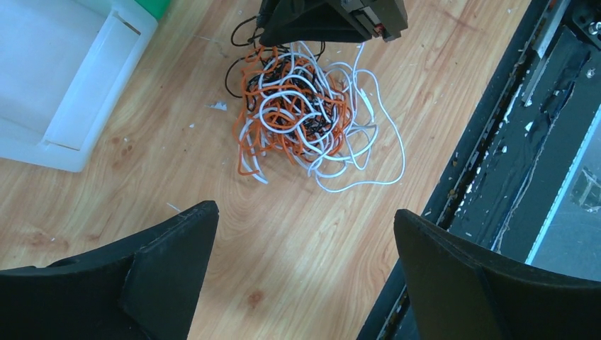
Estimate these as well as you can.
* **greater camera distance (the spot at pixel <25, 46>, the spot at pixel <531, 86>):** spot at pixel <531, 86>
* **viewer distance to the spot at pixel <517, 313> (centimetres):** 6.2
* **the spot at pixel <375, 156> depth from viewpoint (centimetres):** 30.1
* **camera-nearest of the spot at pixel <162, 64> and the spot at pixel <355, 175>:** spot at pixel <162, 64>
